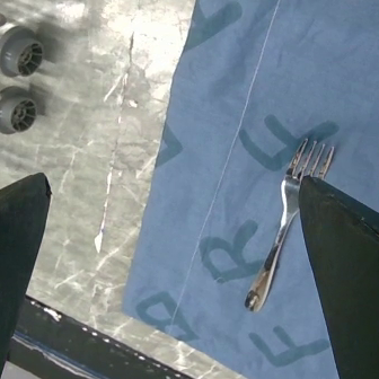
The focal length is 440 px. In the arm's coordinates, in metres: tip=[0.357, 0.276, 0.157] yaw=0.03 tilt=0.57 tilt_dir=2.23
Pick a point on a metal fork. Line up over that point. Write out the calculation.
Metal fork: at (288, 220)
Where the gripper would land: (260, 77)
Gap right in the image: about 0.025 m
Gap up in the image: about -0.099 m
Image right, in the arm's axes = (cos(yaw), sin(yaw)) = (cos(0.03), sin(0.03)) = (1.000, 0.030)
Image up, in the arm's axes = (-sin(yaw), cos(yaw)) = (-0.030, 1.000)
Move = gap right * image right + gap up * image up = 0.025 * (1.000, 0.030) + (-0.099) * (-0.030, 1.000) = (0.028, -0.098) m
Target = tip + move = (0.357, 0.276) + (0.028, -0.098) = (0.385, 0.178) m
Distance to move = sqrt(0.028^2 + (-0.098)^2) = 0.102 m
Lined up to begin with (within 0.02 m)? 0.102 >= 0.02, so no
